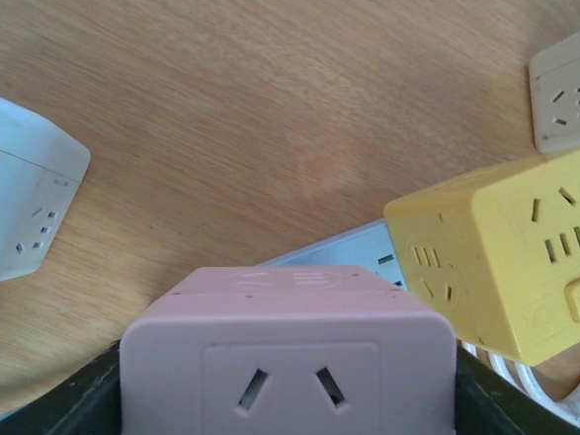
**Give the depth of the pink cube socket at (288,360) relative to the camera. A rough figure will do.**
Approximately 0.07 meters

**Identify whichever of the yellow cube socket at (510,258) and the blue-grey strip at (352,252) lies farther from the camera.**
The blue-grey strip

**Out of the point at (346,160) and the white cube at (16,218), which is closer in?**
The white cube at (16,218)

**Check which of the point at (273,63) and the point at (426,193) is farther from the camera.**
The point at (273,63)

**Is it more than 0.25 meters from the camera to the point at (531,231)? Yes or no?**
No

